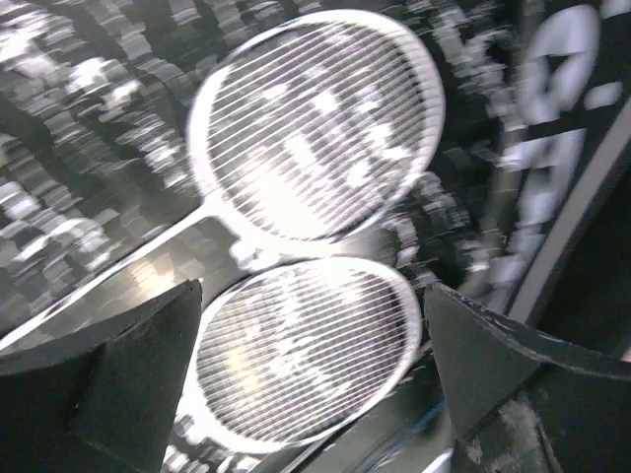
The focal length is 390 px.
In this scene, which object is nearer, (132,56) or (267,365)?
(132,56)

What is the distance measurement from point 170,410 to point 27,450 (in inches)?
2.27

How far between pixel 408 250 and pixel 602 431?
1.172ft

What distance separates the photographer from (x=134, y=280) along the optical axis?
0.341 metres

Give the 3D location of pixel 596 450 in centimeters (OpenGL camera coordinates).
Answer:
(4.7, -3.5, -6.3)

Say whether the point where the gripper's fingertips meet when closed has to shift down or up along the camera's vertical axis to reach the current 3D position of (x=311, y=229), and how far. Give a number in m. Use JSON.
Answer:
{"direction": "up", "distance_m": 0.030}

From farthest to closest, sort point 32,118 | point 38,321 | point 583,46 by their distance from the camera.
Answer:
1. point 583,46
2. point 38,321
3. point 32,118

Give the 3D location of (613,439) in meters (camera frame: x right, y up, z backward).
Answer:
(0.047, -0.031, -0.060)

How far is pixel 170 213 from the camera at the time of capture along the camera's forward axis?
34.0 centimetres

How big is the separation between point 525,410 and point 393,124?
33.9 centimetres

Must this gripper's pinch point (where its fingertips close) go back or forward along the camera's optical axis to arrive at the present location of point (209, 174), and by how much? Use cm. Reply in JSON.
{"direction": "forward", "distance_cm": 19.3}

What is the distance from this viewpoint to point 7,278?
31.3 cm

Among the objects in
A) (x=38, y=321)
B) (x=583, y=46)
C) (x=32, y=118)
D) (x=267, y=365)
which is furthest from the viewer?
(x=583, y=46)

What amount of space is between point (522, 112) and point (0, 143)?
0.494 meters

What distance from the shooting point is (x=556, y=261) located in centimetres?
47.0

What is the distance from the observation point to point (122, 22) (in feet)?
0.999

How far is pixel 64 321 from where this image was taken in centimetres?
33.1

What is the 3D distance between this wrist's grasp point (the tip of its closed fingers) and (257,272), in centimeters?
22.9

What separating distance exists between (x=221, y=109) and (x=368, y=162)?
14.7cm

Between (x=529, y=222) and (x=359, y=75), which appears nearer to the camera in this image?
(x=359, y=75)

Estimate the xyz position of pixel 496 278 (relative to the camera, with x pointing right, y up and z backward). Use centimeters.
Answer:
(21.3, -4.5, -45.4)

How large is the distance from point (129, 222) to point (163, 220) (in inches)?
1.08

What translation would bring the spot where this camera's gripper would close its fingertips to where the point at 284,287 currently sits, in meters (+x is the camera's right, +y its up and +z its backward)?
(-0.030, -0.027, -0.232)

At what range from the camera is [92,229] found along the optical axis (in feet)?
1.064

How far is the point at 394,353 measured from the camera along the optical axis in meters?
0.433

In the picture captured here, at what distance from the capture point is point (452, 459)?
0.483 metres

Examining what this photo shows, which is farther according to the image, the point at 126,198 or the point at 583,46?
the point at 583,46
